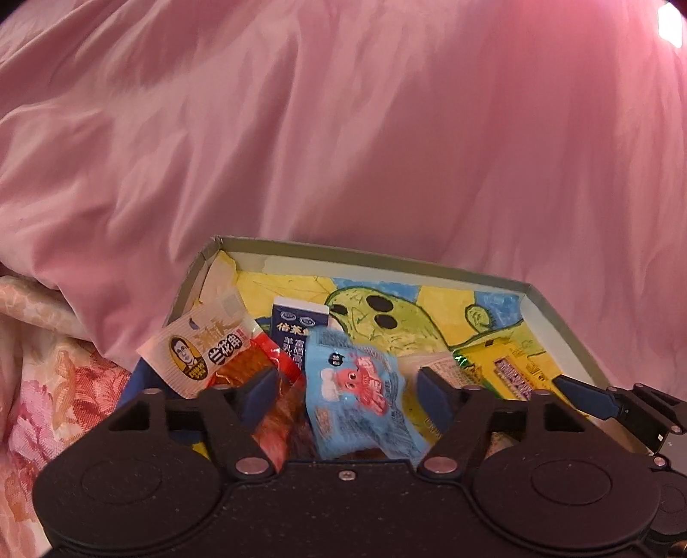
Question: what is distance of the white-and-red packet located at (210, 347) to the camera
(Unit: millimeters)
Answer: 156 millimeters from the camera.

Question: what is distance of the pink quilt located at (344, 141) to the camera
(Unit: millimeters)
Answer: 249 millimeters from the camera.

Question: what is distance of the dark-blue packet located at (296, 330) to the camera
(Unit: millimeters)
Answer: 225 millimeters from the camera.

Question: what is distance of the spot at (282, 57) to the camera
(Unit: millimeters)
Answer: 244 millimeters from the camera.

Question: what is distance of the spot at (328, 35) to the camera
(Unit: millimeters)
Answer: 225 millimeters from the camera.

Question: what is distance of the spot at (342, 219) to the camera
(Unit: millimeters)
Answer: 282 millimeters from the camera.

